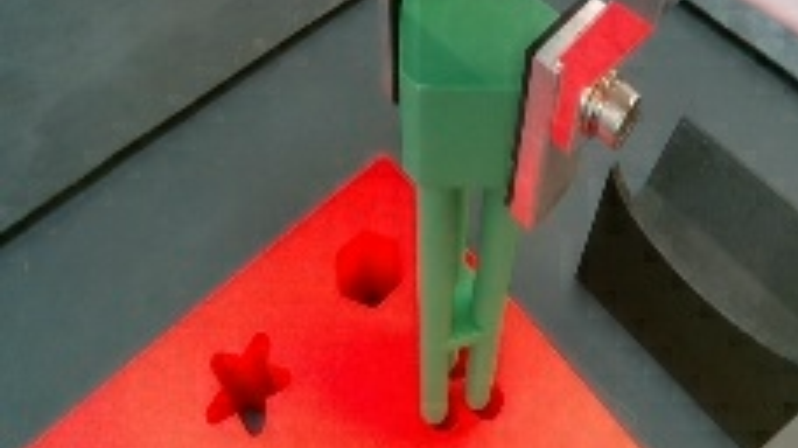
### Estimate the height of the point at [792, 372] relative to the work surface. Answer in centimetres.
The point at [792, 372] is 6.0 centimetres above the work surface.

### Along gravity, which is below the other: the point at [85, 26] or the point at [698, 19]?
The one that's lower is the point at [698, 19].

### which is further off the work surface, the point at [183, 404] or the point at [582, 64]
The one that's higher is the point at [582, 64].

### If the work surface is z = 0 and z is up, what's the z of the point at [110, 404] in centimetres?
Measured up from the work surface, the point at [110, 404] is at 5.0 centimetres.

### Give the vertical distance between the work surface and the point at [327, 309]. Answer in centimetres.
The point at [327, 309] is 5.0 centimetres above the work surface.

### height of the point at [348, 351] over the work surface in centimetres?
Measured up from the work surface, the point at [348, 351] is at 5.0 centimetres.

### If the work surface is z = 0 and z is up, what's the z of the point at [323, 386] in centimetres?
Measured up from the work surface, the point at [323, 386] is at 5.0 centimetres.

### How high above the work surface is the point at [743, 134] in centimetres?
Relative to the work surface, the height of the point at [743, 134] is 0.0 centimetres.

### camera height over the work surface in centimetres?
The camera is 27.9 centimetres above the work surface.

